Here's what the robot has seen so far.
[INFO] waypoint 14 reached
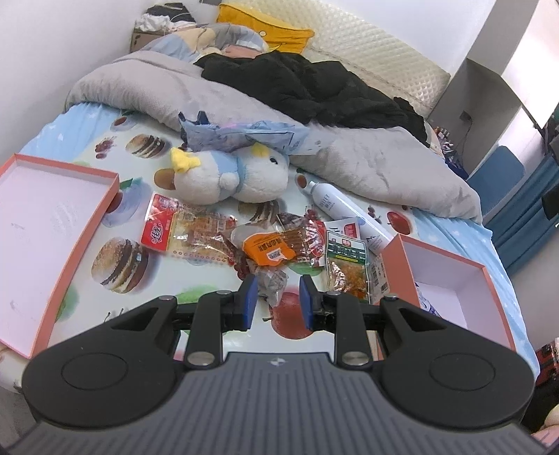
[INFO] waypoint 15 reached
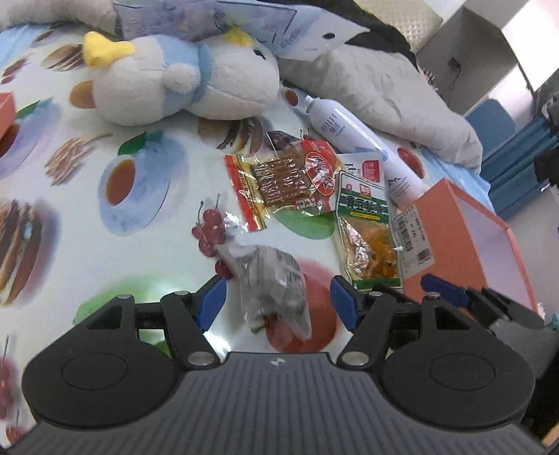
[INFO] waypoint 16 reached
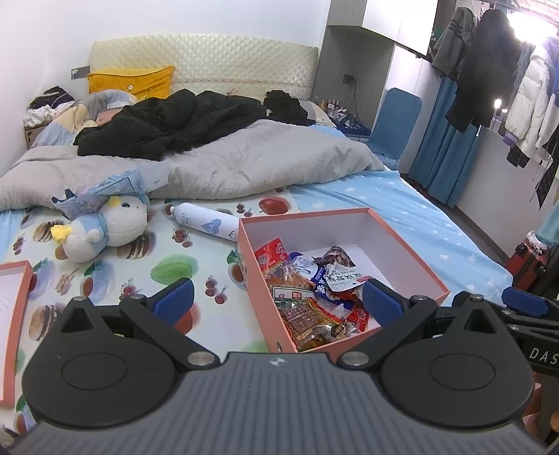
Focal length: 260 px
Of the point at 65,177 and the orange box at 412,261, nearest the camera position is the orange box at 412,261.
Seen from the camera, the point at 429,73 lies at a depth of 71 inches.
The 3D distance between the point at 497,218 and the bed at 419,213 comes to 64 inches.
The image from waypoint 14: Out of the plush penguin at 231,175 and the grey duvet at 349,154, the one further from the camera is the grey duvet.
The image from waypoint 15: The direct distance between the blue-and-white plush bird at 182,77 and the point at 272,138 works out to 6 inches.
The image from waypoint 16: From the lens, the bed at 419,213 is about 35 inches away.
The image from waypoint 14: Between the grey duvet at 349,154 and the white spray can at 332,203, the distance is 8 inches.
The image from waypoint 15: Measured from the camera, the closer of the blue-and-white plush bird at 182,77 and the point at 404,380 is the point at 404,380.
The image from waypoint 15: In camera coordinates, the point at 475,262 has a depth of 9 inches.
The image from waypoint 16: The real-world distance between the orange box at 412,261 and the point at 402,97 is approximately 65 inches.
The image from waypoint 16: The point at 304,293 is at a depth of 20 inches.
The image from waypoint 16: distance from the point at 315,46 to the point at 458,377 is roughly 92 inches
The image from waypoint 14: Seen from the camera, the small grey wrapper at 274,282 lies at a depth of 15 inches.
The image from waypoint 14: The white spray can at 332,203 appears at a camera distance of 22 inches.
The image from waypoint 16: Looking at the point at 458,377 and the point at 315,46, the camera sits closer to the point at 458,377.
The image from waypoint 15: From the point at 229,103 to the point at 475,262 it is 12 inches.
